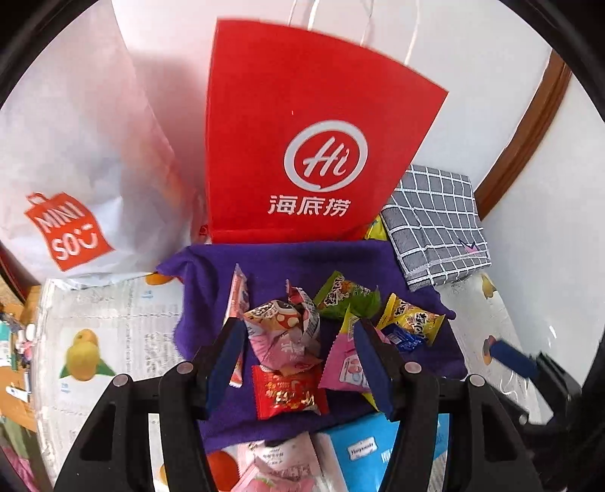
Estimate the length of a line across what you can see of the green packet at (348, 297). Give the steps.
True size ≈ 4.7 cm
Endpoints: (340, 320), (354, 283)
Size in pixels = √((354 - 340)² + (320 - 283)²) = 40 px
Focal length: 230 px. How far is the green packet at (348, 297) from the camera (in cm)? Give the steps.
Depth = focal length · true size / size in pixels = 230 · 4.7 / 40 = 27.0 cm
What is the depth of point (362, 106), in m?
0.162
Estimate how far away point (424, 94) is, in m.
0.155
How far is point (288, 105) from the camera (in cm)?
15.1
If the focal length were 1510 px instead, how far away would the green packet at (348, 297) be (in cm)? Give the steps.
Depth = focal length · true size / size in pixels = 1510 · 4.7 / 40 = 177.4 cm
